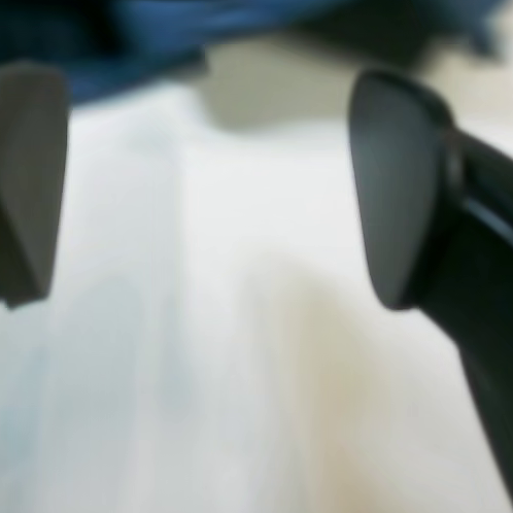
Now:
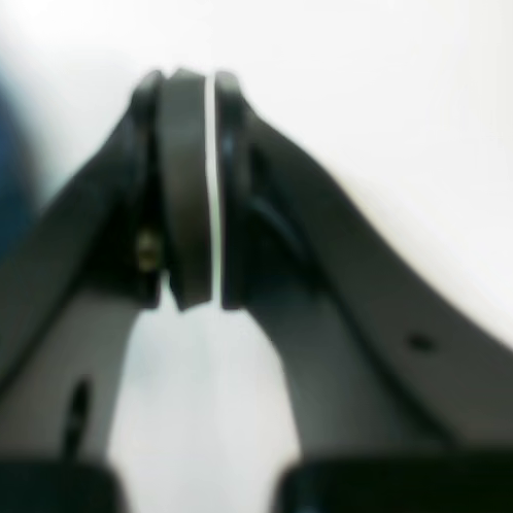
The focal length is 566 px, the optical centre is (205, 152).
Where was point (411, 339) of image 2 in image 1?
on the gripper
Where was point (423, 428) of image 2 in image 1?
on the gripper
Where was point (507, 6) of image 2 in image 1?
out of view
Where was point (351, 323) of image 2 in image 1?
on the gripper
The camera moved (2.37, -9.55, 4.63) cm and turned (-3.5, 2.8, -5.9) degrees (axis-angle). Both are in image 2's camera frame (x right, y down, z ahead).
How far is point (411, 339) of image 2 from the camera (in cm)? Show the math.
In image 1: it moves with the camera, so can't triangulate
Estimated depth ≈ 5.9 cm
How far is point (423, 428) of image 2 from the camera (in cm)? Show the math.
In image 1: it moves with the camera, so can't triangulate
Estimated depth ≈ 5.0 cm
